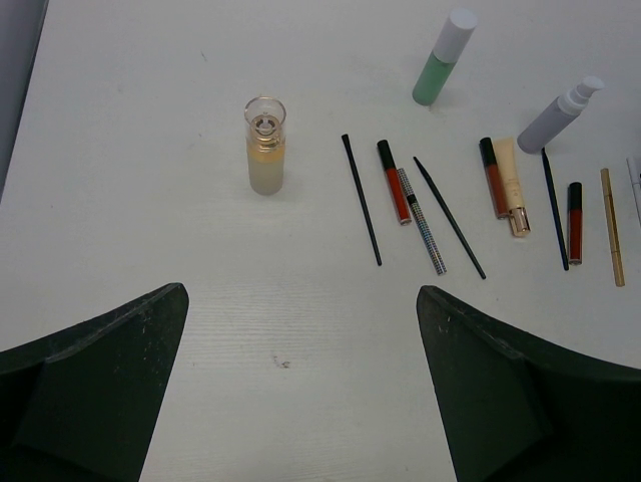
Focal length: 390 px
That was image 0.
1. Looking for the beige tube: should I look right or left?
Right.
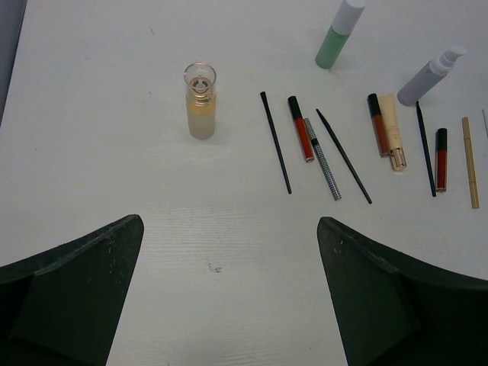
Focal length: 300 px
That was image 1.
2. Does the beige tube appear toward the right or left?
Right.
